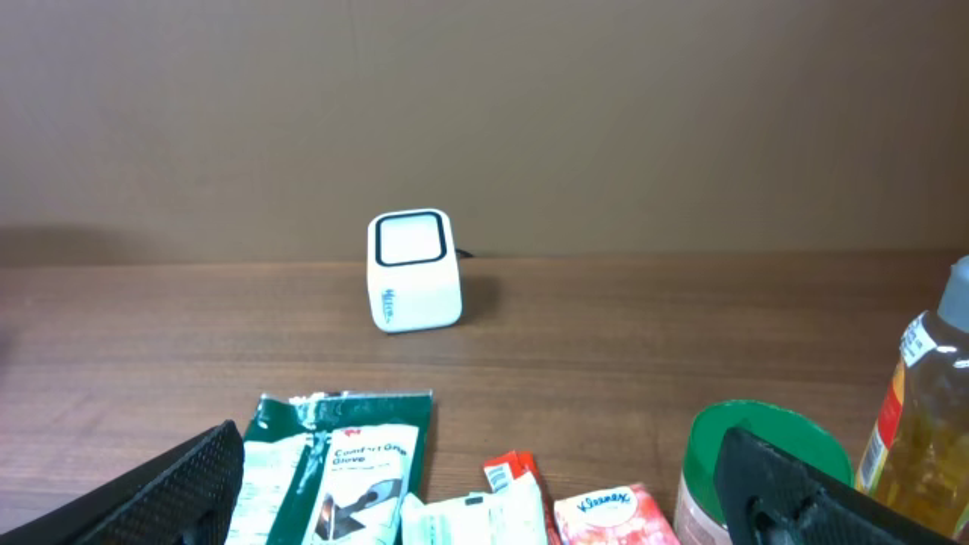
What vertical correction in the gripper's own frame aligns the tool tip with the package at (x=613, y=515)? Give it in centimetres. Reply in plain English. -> The up/down move of the end effector in its own frame that lines it up with the package at (x=613, y=515) is 15.3cm down.
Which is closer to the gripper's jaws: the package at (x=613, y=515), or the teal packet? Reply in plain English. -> Between the package at (x=613, y=515) and the teal packet, the closer to the fingers is the package.
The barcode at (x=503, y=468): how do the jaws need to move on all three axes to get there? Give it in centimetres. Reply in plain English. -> The end effector reaches the barcode at (x=503, y=468) with its fingertips after moving 1.5cm right, 18.0cm down and 16.7cm forward.
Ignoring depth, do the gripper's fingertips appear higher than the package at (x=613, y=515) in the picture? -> Yes.
